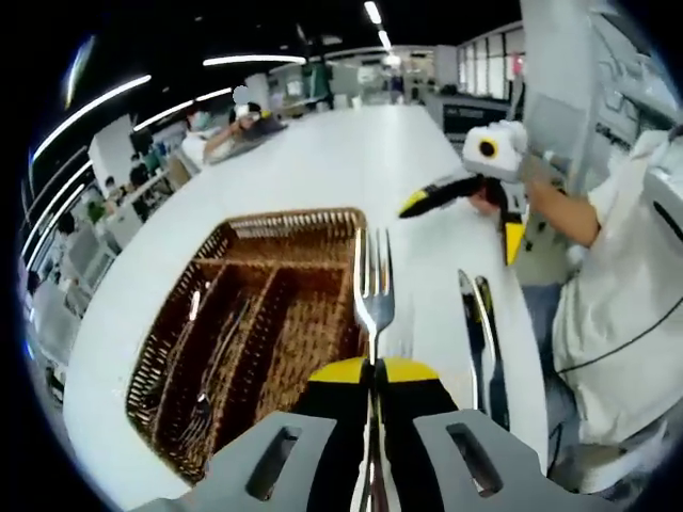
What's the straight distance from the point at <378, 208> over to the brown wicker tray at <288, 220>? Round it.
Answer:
approximately 15 cm
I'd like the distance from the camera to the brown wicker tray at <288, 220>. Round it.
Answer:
approximately 31 cm
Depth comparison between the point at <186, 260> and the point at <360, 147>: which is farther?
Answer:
the point at <360, 147>
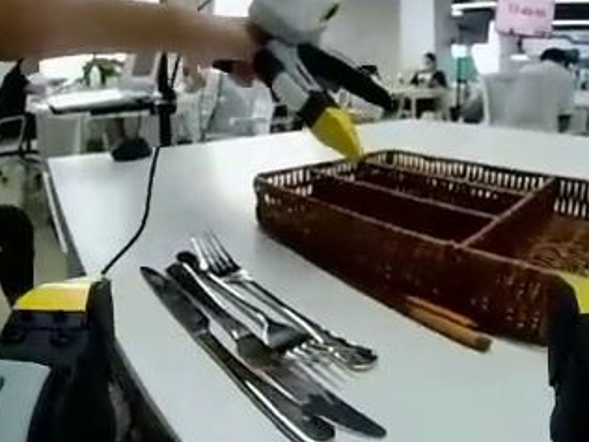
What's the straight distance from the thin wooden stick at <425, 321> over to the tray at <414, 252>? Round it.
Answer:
approximately 5 cm
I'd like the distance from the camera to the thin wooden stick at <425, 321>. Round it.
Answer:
approximately 25 cm
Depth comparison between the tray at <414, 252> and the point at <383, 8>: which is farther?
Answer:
the point at <383, 8>
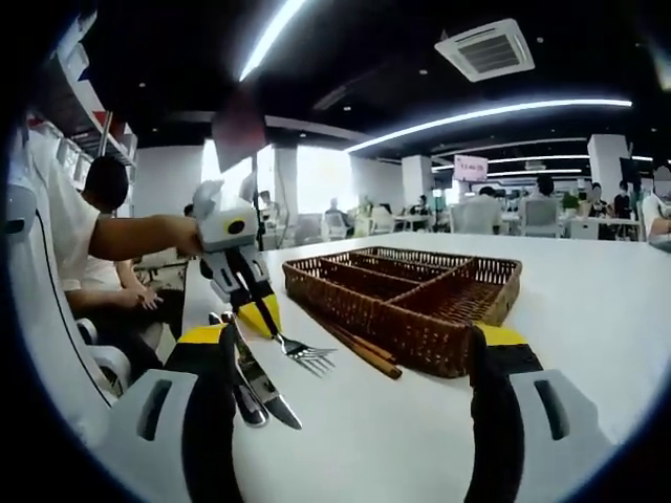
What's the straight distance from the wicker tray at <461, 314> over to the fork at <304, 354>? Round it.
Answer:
approximately 19 cm
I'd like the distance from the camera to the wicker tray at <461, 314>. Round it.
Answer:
approximately 24 cm
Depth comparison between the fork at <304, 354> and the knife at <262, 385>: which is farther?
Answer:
the fork
